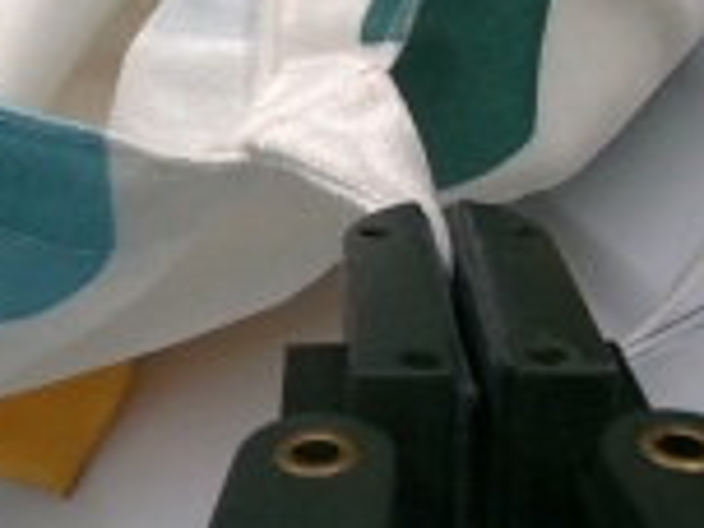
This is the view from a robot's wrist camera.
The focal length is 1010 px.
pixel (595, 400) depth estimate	77mm
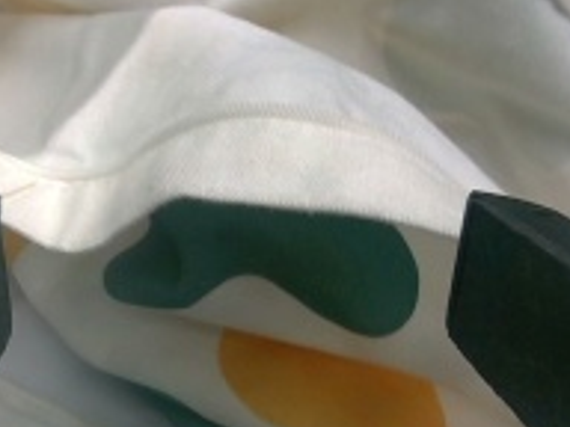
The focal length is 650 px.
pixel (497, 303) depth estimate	102mm
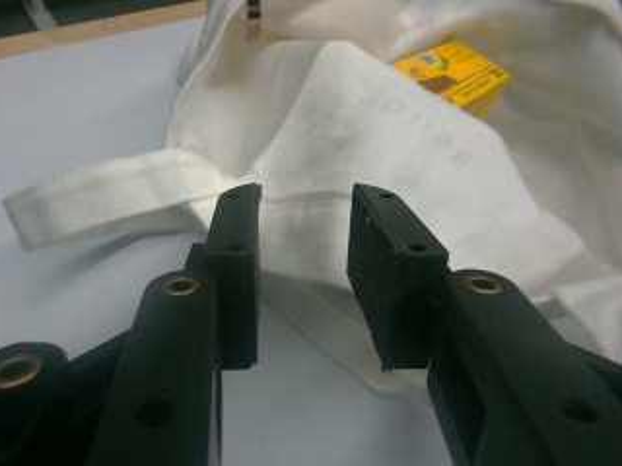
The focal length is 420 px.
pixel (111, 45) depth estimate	355mm
